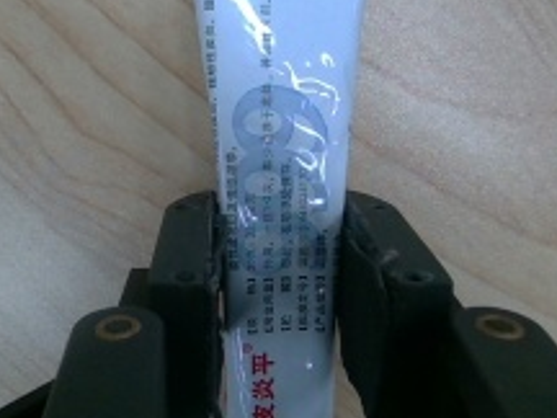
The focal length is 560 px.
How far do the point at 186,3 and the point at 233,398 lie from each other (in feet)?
0.217

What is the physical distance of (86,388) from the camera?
5.6 cm

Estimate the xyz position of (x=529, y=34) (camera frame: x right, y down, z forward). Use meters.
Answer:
(0.044, -0.031, 0.103)

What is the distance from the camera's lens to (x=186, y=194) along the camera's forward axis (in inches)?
4.16

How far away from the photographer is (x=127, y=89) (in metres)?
0.099

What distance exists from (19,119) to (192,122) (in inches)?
1.24

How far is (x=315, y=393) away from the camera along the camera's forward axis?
87mm

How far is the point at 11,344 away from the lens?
0.111 m

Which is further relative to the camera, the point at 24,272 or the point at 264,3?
the point at 24,272

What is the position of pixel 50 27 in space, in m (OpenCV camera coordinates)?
(-0.040, -0.032, 0.094)

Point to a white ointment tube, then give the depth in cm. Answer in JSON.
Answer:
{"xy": [279, 132], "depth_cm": 7.8}

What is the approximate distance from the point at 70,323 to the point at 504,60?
3.81 inches

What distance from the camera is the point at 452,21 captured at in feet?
0.332

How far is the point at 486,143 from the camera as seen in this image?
0.108 metres

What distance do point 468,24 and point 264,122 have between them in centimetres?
4.7

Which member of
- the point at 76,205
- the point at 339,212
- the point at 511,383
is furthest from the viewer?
the point at 76,205

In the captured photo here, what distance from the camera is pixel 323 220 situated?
82 mm

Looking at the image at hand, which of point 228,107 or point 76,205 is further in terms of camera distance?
point 76,205
